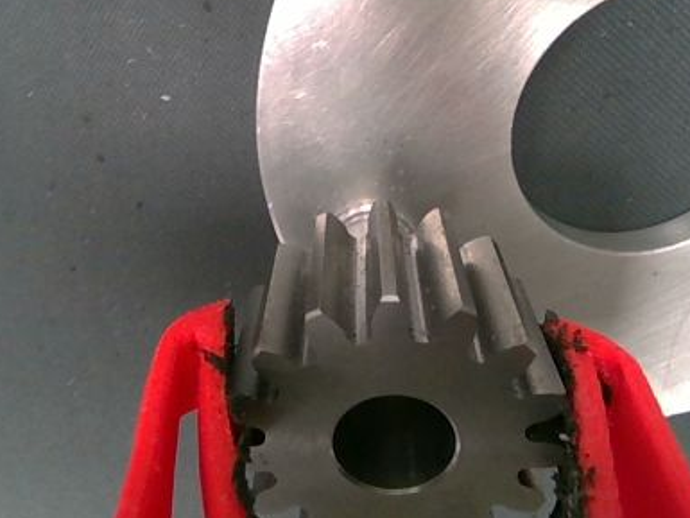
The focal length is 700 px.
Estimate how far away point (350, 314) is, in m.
0.08
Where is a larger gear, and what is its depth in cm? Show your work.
Location: (404, 370)
Edge pixels: (249, 396), (554, 369)
Apparent size = √((554 − 249)² + (396 − 369)²) = 306 px
Physical size ≈ 3.6 cm
Depth = focal length × physical size ÷ apparent size = 700 × 3.6 ÷ 306 = 8.2 cm
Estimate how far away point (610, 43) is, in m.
0.12
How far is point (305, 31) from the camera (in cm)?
11.6
